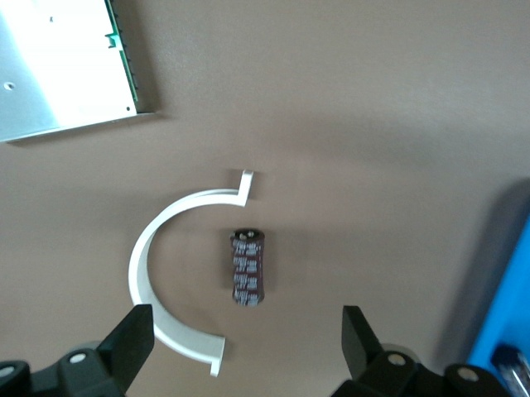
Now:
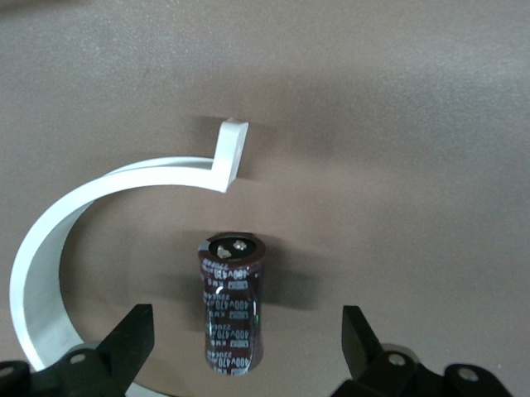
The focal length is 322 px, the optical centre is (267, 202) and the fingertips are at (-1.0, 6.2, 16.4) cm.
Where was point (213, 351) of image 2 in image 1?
[238, 291]
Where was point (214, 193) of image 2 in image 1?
[239, 207]
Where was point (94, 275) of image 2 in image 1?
[168, 255]
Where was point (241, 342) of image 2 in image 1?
[253, 285]
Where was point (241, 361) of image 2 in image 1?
[253, 296]
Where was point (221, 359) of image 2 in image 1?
[242, 295]
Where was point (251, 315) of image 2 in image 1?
[258, 269]
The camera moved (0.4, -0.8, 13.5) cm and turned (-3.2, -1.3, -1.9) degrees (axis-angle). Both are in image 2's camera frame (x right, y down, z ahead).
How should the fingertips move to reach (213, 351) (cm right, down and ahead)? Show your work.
Match in image 1: (238, 291)
Lens distortion: small
Corrected for the turn = (238, 291) rotated by (3.2, 1.3, 1.9) degrees = (243, 271)
Disparity in y = 271 − 351 = -80 px
Pixels from centre = 271 − 202 = 69 px
Depth = (focal length × move down − pixels from centre × move ahead) ÷ disparity = (322 × (-0.8) − 69 × 13.5) ÷ (-80) = (-257.6 − 931.5) ÷ (-80) = -1189.1 ÷ (-80) = 14.9 cm
Right of the camera = (x − centre x) × depth ÷ focal length = (213 − 267) × 14.9 ÷ 322 = -2.5 cm
Down from the camera = (y − centre y) × depth ÷ focal length = (351 − 202) × 14.9 ÷ 322 = 6.9 cm
Offset = (right, down, depth) − fingertips = (-2.5, 6.9, 14.9) − (-1.0, 6.2, 16.4) = (-1.5, 0.7, -1.5) cm
Between the fingers? yes
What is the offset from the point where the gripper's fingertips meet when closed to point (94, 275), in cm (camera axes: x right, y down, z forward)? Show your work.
Match in image 1: (168, 255)
Lens distortion: small
Corrected for the turn = (168, 255) rotated by (3.2, 1.3, 1.9) degrees = (175, 233)
Disparity in x = 175 − 94 = 81 px
Pixels from centre = 175 − 267 = -92 px
Depth = (focal length × move right − pixels from centre × move ahead) ÷ disparity = (322 × 0.4 − (-92) × 13.5) ÷ 81 = (128.8 − (-1242)) ÷ 81 = 1370.8 ÷ 81 = 16.9 cm
Right of the camera = (x − centre x) × depth ÷ focal length = (94 − 267) × 16.9 ÷ 322 = -9.1 cm
Down from the camera = (y − centre y) × depth ÷ focal length = (275 − 202) × 16.9 ÷ 322 = 3.8 cm
Offset = (right, down, depth) − fingertips = (-9.1, 3.8, 16.9) − (-1.0, 6.2, 16.4) = (-8.1, -2.4, 0.5) cm
Between the fingers? no
